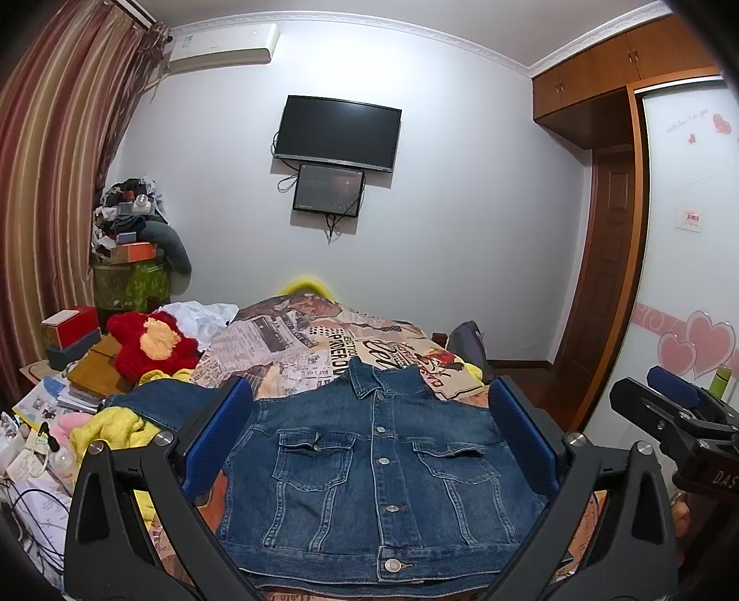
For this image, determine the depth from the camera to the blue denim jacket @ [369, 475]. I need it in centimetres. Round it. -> 35 cm from the camera.
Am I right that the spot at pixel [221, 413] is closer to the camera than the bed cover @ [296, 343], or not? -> yes
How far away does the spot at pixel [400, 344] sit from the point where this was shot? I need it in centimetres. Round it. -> 94 cm or so.
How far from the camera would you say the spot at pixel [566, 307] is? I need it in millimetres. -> Approximately 2096 mm.
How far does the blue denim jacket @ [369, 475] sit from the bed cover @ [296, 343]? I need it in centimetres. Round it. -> I'd say 58 cm.
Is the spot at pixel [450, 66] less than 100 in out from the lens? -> yes
